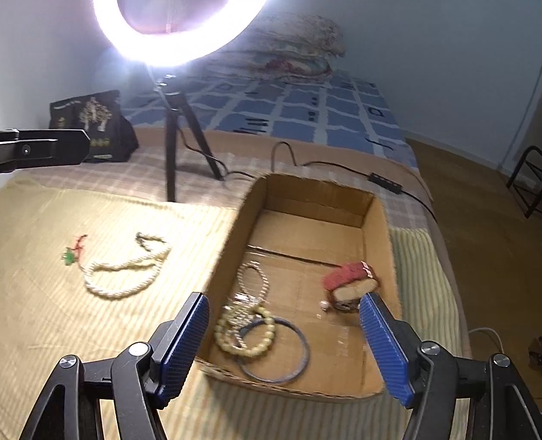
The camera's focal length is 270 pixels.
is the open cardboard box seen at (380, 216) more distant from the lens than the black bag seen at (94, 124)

no

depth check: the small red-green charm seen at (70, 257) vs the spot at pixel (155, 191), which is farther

the spot at pixel (155, 191)

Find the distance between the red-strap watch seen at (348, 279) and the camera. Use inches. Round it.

~10 in

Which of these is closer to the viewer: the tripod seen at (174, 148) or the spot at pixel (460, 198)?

the tripod seen at (174, 148)

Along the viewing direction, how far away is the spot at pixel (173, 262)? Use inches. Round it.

~13 in

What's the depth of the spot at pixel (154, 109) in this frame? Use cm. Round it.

~75 cm

